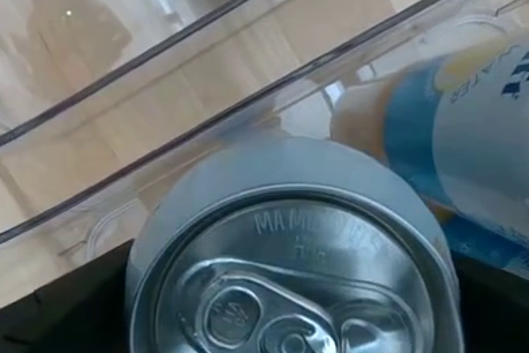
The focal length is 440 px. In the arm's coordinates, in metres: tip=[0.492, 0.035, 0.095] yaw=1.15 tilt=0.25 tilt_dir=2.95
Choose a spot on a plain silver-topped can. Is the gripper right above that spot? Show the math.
Plain silver-topped can: pixel (292, 293)
Going straight down, the gripper lands at: (285, 253)
Gap right in the picture ≈ 0.000 m
Gap up in the picture ≈ 0.002 m
Picture right, in the arm's axes = (cos(yaw), sin(yaw)) = (cos(1.15), sin(1.15)) = (0.408, 0.913)
Picture up, in the arm's axes = (-sin(yaw), cos(yaw)) = (-0.913, 0.408)
Move = gap right × picture right + gap up × picture up = 0.000 × (0.408, 0.913) + 0.002 × (-0.913, 0.408) = (-0.002, 0.001) m
Goal = tip + move = (0.492, 0.035) + (-0.002, 0.001) = (0.490, 0.036) m
Length of the move = √((-0.002)² + 0.001²) = 0.002 m
Lined up (within 0.02 m)? 0.002 < 0.02, so yes
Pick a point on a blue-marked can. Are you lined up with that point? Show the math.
Blue-marked can: pixel (524, 128)
Going straight down, the gripper lands at: (285, 253)
Gap right in the picture ≈ 0.052 m
Gap up in the picture ≈ 0.031 m
Picture right, in the arm's axes = (cos(yaw), sin(yaw)) = (cos(1.15), sin(1.15)) = (0.408, 0.913)
Picture up, in the arm's axes = (-sin(yaw), cos(yaw)) = (-0.913, 0.408)
Move = gap right × picture right + gap up × picture up = 0.052 × (0.408, 0.913) + 0.031 × (-0.913, 0.408) = (-0.007, 0.060) m
Goal = tip + move = (0.492, 0.035) + (-0.007, 0.060) = (0.485, 0.095) m
Length of the move = √((-0.007)² + 0.060²) = 0.060 m
Lined up (within 0.02 m)? 0.060 ≥ 0.02, so no
